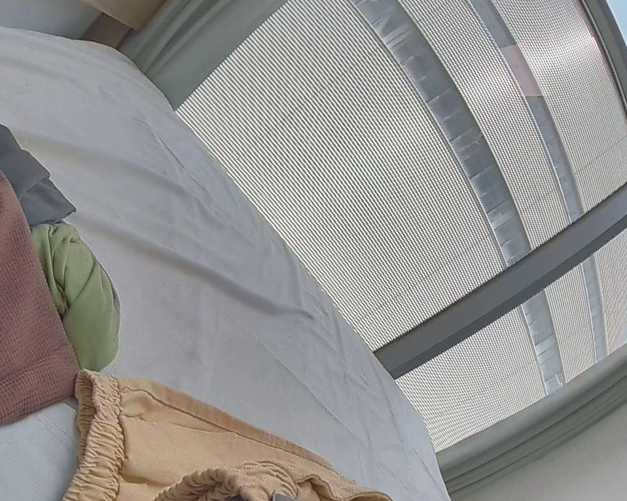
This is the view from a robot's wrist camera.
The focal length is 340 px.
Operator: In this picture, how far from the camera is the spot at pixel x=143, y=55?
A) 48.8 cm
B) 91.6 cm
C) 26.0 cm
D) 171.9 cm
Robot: B)
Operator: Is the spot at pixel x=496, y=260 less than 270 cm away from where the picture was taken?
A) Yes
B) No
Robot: A)
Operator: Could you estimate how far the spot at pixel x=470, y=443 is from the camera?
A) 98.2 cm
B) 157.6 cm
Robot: B)
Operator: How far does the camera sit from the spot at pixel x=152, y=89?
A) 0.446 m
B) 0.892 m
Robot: B)
